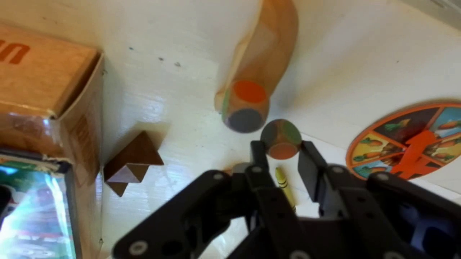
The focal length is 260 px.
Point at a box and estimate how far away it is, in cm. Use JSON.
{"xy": [43, 68], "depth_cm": 11.5}
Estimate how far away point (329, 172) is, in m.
0.12
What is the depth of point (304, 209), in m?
0.28
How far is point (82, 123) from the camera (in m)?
0.13
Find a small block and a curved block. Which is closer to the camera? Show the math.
Small block: pixel (281, 133), depth ≈ 15.5 cm
Curved block: pixel (279, 43), depth ≈ 11.4 cm
Depths: 11.4 < 15.5
Answer: curved block
